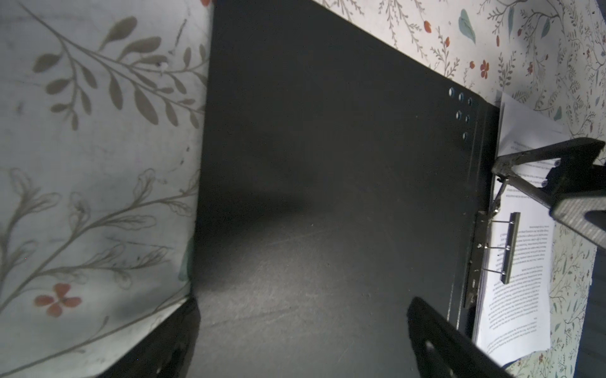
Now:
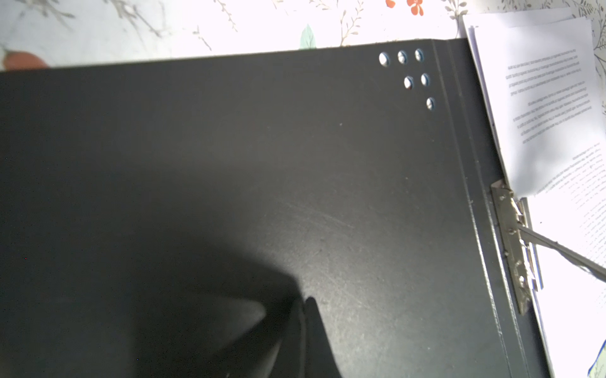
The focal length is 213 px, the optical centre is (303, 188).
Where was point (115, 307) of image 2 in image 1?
[317, 197]
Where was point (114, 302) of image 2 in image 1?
[317, 194]
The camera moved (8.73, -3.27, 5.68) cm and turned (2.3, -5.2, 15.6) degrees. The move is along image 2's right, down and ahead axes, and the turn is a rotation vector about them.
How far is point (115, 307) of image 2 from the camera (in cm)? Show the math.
Match in image 1: (317, 197)
Lens distortion: small, but non-square pixels can throw off triangulation
Estimated depth ≈ 7.3 cm
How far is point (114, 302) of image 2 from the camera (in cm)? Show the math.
Match in image 1: (317, 194)
Lens distortion: small, but non-square pixels can throw off triangulation
Estimated depth ≈ 7.3 cm
